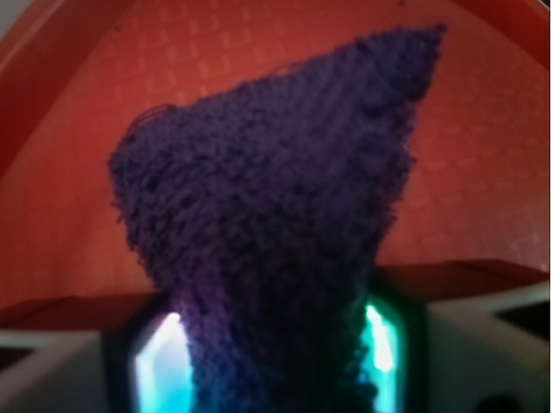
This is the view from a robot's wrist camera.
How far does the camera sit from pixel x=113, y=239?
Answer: 7.1 centimetres
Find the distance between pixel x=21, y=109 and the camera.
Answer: 7.4 centimetres
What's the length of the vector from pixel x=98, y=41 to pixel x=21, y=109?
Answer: 3.1 centimetres
